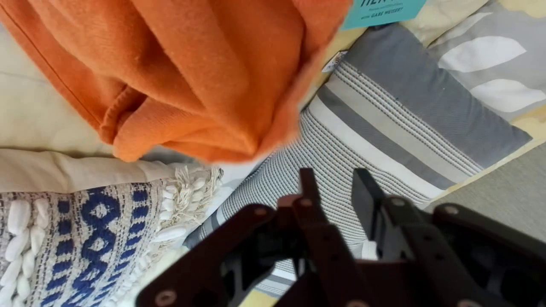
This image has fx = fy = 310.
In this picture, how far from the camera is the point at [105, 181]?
34.1 cm

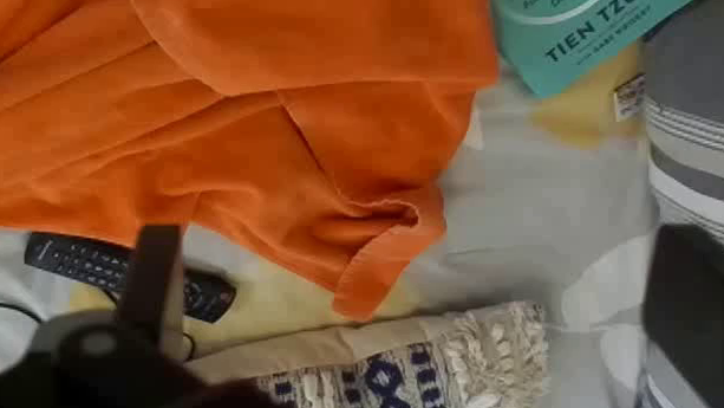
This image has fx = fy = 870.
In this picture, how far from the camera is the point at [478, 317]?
92.5 cm

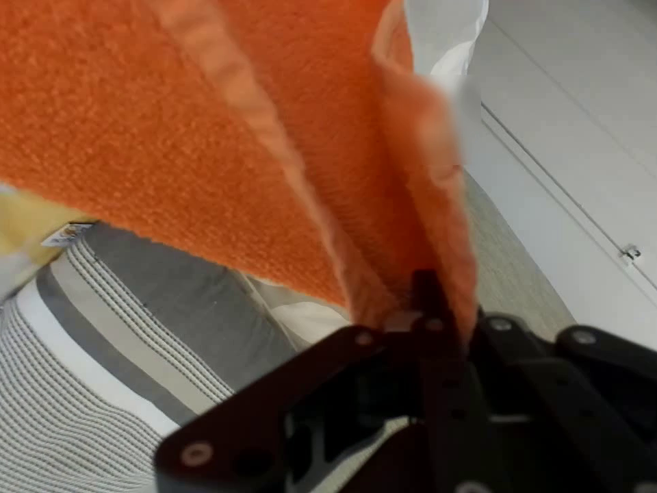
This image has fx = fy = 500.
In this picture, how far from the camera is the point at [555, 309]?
100.0 cm

